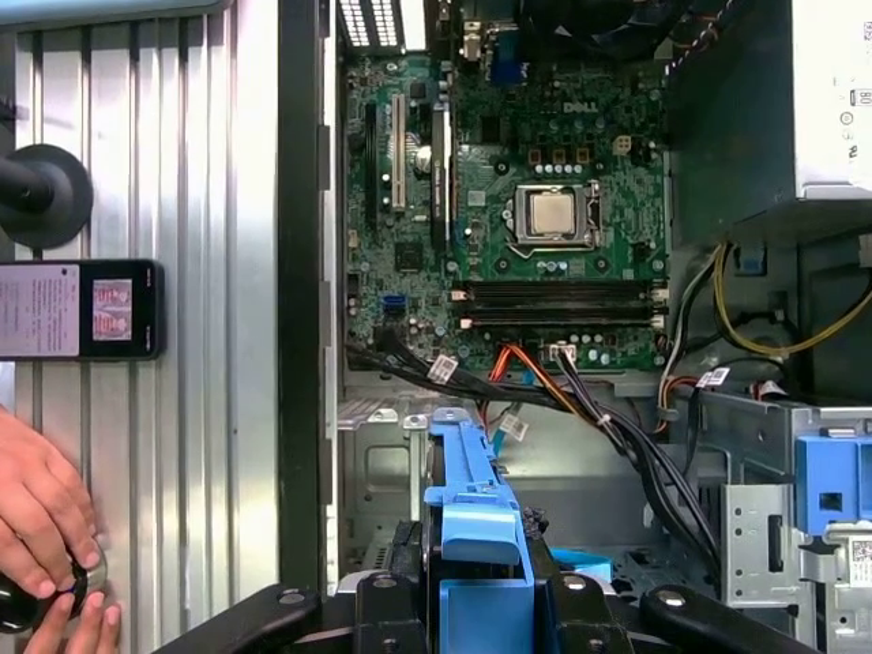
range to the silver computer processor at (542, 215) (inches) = 16.0
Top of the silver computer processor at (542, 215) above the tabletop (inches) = 0.7
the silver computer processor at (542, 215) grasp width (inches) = 2.2
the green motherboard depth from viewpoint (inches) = 16.2
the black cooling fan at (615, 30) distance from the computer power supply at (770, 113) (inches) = 4.2
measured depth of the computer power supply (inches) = 11.4
